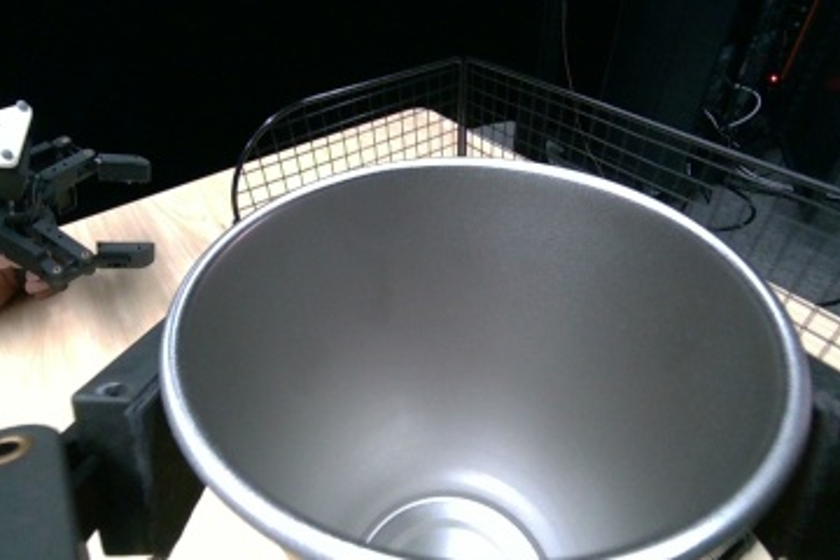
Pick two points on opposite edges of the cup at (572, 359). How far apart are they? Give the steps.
Physical size ≈ 8.3 cm
Opposite edges: (162, 359), (806, 359)
Size in the image = 806 - 162 = 644 px
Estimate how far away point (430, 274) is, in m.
0.119
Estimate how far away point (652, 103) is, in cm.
155.1
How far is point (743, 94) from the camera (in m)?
1.612
